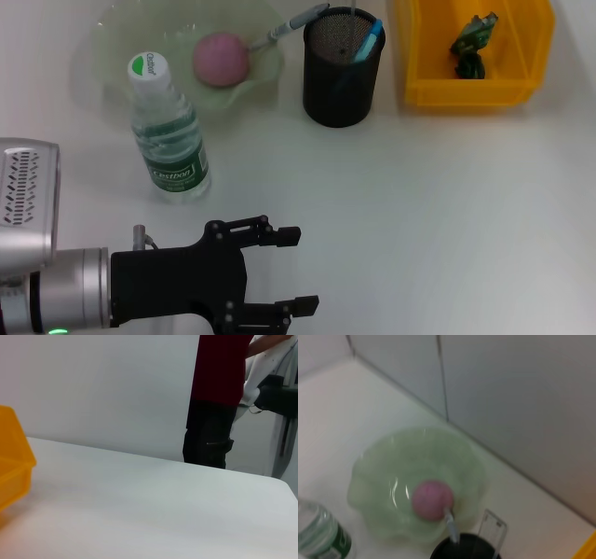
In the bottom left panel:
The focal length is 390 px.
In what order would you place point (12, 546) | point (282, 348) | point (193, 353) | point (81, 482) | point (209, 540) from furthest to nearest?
1. point (282, 348)
2. point (193, 353)
3. point (81, 482)
4. point (209, 540)
5. point (12, 546)

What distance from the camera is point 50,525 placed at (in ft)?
1.49

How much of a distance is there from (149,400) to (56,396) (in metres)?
0.19

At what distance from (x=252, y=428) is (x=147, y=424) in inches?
75.35

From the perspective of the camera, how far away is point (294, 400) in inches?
74.11

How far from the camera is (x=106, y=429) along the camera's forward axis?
2.642ft

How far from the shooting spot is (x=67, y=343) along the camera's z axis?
0.77 m

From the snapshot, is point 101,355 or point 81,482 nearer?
point 81,482

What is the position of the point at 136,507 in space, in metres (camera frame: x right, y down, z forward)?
(-0.016, 0.082, 0.531)

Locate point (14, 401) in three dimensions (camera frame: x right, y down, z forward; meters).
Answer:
(-0.279, -0.094, 0.812)

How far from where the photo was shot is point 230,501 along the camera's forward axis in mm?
600

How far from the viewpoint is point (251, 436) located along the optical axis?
2595 mm

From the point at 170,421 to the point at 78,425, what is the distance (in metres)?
0.19

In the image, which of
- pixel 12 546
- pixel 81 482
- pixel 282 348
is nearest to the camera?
pixel 12 546

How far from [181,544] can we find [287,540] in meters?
0.14

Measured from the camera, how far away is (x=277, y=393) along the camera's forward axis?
188.7 centimetres

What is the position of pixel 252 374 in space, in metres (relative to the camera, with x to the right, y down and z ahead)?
(0.472, -0.330, 1.800)

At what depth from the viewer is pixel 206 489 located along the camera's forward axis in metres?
0.64

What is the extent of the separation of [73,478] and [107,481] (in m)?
0.05

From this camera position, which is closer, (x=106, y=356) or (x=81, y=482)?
(x=81, y=482)

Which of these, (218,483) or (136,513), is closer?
(136,513)

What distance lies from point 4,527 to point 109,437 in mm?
395

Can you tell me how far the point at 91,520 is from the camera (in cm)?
48.0
